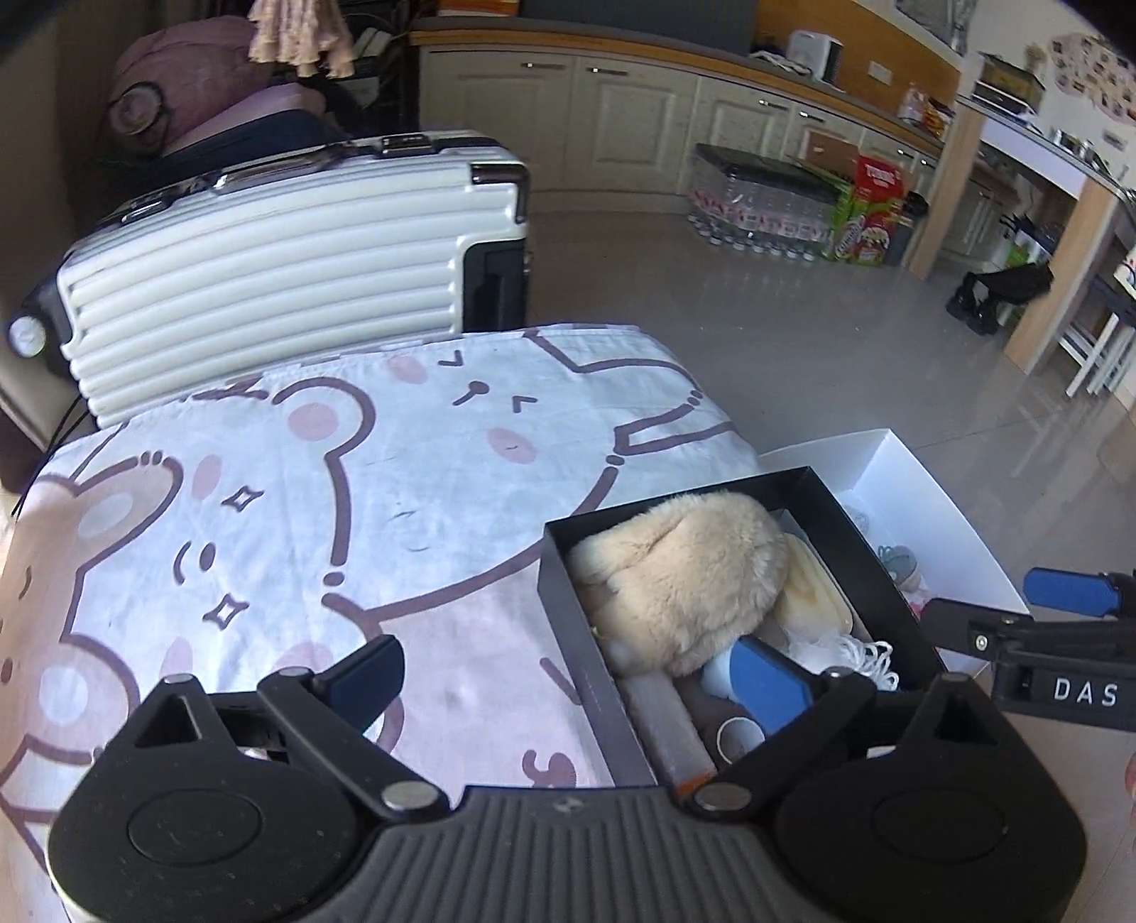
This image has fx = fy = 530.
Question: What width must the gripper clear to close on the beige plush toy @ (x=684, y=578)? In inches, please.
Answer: 3.5 inches

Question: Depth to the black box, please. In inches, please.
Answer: 14.3 inches

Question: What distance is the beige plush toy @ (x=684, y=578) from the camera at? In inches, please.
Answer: 10.6 inches

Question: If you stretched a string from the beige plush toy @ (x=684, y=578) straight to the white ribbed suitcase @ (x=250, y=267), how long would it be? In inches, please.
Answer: 16.9 inches

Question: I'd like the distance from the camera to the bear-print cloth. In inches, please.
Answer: 14.0 inches

